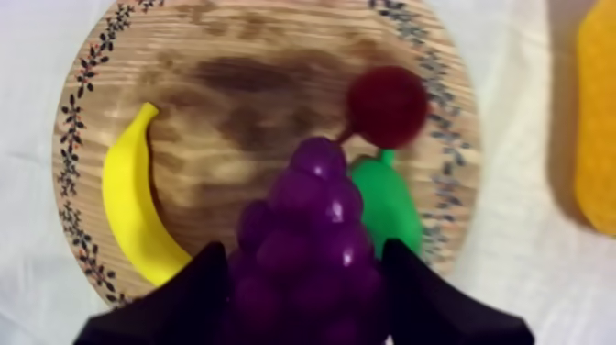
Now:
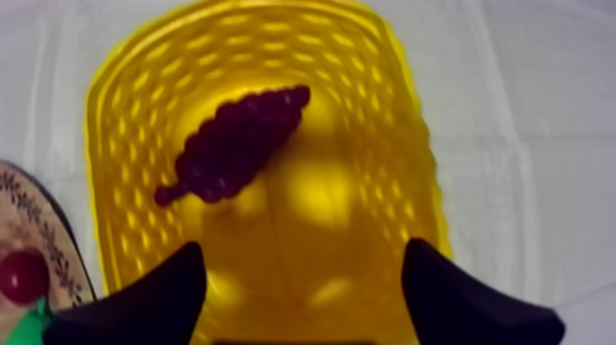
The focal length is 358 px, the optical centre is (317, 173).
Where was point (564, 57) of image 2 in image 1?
out of view
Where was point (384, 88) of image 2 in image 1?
out of view
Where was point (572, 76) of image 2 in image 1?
out of view
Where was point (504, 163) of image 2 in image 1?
out of view
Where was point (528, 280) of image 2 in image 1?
out of view
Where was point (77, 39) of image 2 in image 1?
out of view
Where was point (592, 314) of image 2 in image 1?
out of view
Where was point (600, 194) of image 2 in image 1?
out of view
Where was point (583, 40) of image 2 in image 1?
out of view
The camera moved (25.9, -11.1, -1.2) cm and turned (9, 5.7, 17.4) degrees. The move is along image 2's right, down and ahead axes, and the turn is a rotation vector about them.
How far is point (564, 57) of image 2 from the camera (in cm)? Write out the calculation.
Match in image 1: out of view, so can't triangulate
Depth by eye ≈ 30.7 cm
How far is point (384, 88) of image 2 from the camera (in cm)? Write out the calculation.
Match in image 1: out of view, so can't triangulate
Depth by eye ≈ 20.7 cm
